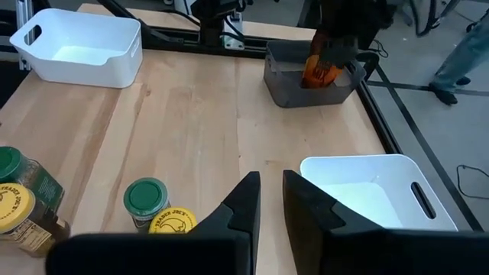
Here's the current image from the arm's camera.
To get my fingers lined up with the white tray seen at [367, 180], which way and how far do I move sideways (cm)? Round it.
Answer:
21 centimetres right
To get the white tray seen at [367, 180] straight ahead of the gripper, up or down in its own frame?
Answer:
down
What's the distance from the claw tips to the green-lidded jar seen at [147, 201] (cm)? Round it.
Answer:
20 centimetres
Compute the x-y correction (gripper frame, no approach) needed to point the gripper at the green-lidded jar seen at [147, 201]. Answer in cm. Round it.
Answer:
12 centimetres left; 10 centimetres down
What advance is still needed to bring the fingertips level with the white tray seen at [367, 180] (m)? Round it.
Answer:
0.29 metres
